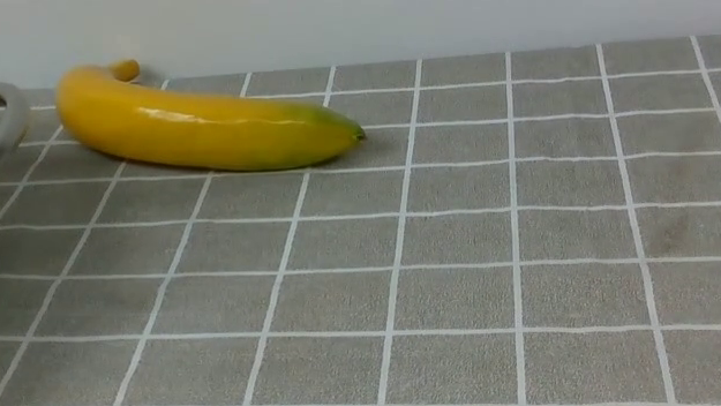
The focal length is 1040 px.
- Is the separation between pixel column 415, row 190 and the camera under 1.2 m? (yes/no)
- Yes
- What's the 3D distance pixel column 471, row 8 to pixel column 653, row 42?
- The segment joining pixel column 471, row 8 and pixel column 653, row 42 has a length of 0.10 m.
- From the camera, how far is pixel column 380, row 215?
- Looking through the camera, pixel column 380, row 215 is about 0.46 m away.
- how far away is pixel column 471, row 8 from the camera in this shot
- The z-distance from the camera to pixel column 471, row 8 is 0.57 m.
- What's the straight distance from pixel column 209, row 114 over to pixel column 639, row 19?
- The segment joining pixel column 209, row 114 and pixel column 639, row 19 has a length of 0.24 m.
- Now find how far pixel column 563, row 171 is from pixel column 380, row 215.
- The estimated distance from pixel column 563, row 171 to pixel column 380, row 215 is 0.08 m.
